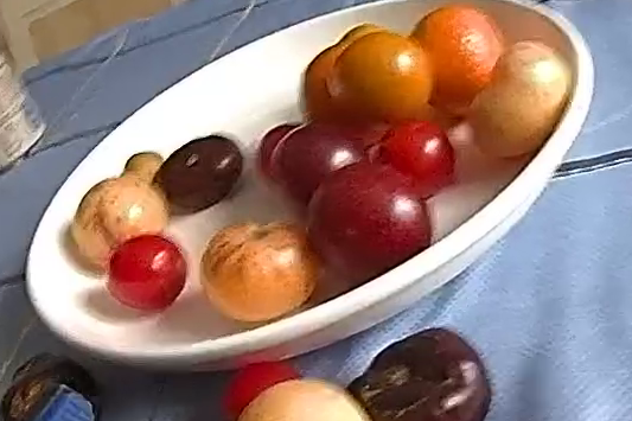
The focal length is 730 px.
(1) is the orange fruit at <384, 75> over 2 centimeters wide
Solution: Yes.
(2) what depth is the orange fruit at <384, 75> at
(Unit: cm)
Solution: Depth: 27.8 centimeters.
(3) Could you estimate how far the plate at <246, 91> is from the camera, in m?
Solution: 0.408 meters.
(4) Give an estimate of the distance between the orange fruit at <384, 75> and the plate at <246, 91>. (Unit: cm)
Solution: Approximately 15.3 centimeters.
